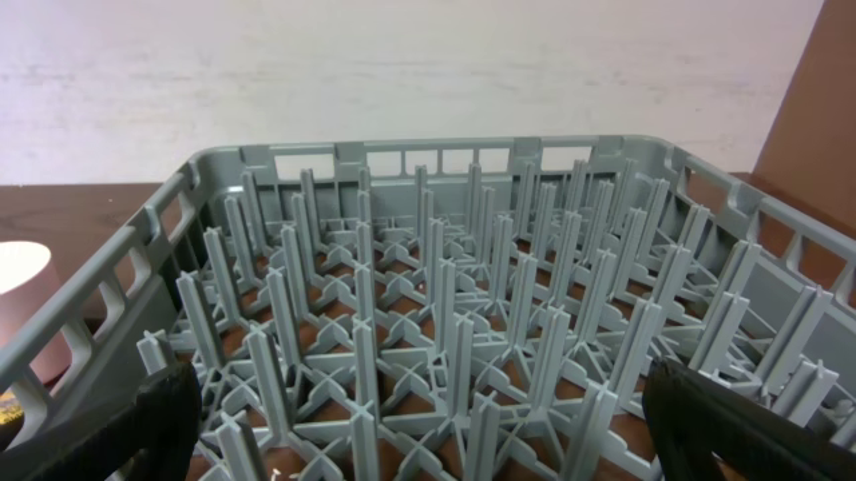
The axial distance from the jaws to the pale pink cup located at (x=28, y=273) is 0.16 metres.
The lateral offset of the pale pink cup located at (x=28, y=273) from the gripper fingertips is 0.25 metres to the left.
